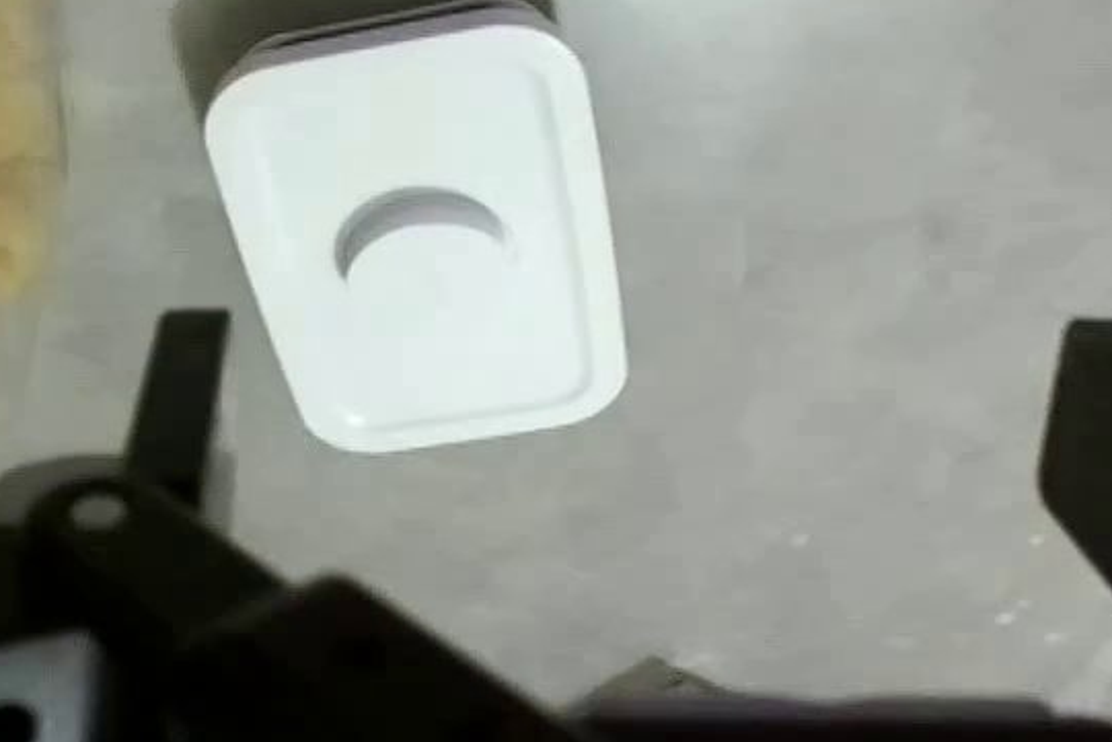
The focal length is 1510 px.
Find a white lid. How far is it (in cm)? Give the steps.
Location: (401, 140)
Opposite edges: (246, 262), (606, 197)
Size in the image = sqrt((606 - 246)**2 + (262 - 197)**2) = 366 px
Real size ~ 10.5 cm
Depth = focal length * real size / size in the image = 1510 * 10.5 / 366 = 43.3 cm
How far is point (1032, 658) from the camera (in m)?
0.644
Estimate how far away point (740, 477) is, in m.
0.562
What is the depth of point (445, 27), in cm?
39.1
